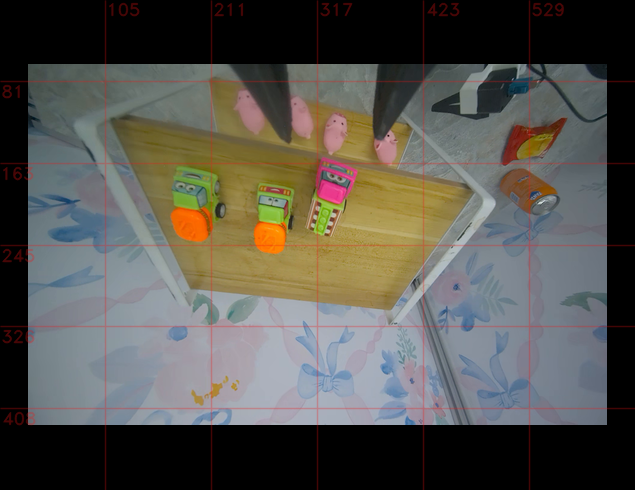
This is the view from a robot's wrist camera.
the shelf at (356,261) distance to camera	9.6 in
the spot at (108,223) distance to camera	17.1 in
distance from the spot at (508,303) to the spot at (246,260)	27.0 in
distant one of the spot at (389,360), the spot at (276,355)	The spot at (389,360)
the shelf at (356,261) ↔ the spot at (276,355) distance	13.0 in
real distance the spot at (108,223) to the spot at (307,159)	21.1 in
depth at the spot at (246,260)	9.4 in
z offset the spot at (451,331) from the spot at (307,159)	20.4 in
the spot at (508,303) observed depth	22.3 in
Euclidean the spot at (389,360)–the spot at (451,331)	10.0 in
